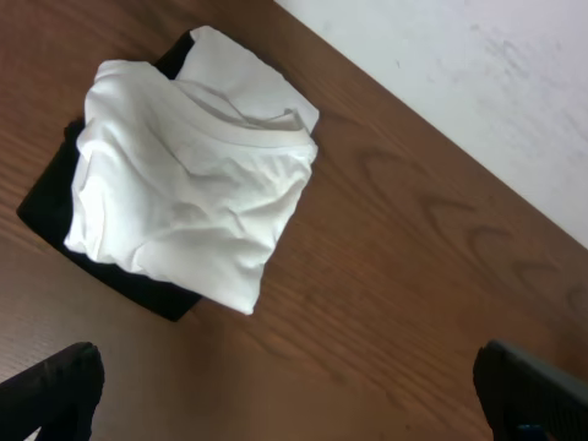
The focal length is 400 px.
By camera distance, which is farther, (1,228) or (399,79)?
(399,79)

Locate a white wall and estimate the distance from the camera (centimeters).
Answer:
(533, 86), 42.0 centimeters

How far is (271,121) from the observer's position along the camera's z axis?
36.3 centimetres

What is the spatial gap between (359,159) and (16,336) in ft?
1.271

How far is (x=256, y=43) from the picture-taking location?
1.445 ft

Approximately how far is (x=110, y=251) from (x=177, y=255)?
0.161 ft

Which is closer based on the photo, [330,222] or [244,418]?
[244,418]

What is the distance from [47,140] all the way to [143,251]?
0.462ft

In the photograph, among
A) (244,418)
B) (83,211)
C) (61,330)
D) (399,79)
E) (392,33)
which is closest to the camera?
(83,211)

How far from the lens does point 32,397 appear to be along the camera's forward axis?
0.069 meters

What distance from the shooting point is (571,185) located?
0.540 metres

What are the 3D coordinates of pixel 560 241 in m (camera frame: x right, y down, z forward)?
(0.431, 0.035, 0.643)

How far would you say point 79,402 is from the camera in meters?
0.084

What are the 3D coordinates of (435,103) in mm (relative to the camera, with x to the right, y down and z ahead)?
(179, -148, 504)

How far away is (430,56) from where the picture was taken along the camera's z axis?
17.30 inches

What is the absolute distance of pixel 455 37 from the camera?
0.404m

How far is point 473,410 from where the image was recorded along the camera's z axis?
1.738 feet

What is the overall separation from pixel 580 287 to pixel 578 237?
0.084m
